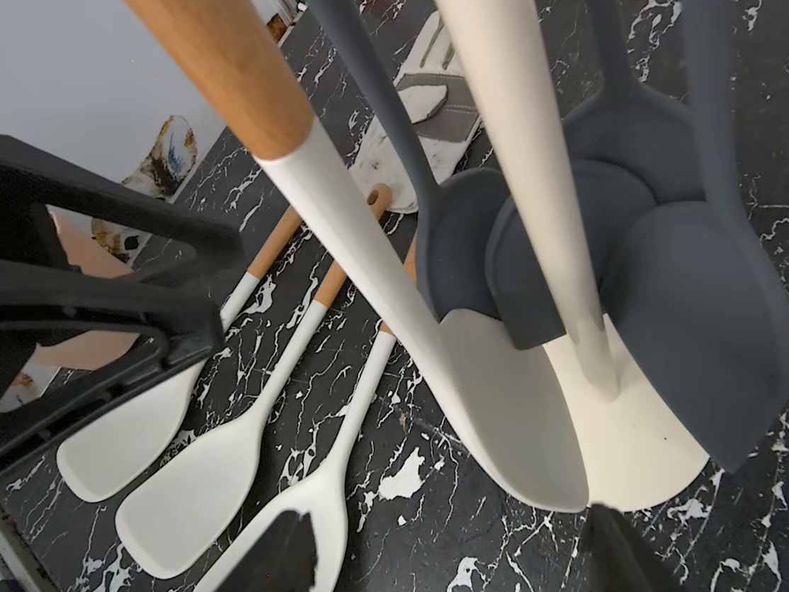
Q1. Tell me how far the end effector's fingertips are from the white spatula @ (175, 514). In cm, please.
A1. 37.4 cm in a straight line.

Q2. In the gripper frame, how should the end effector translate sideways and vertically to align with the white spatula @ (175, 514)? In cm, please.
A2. Move the gripper 21.6 cm left and 24.2 cm down.

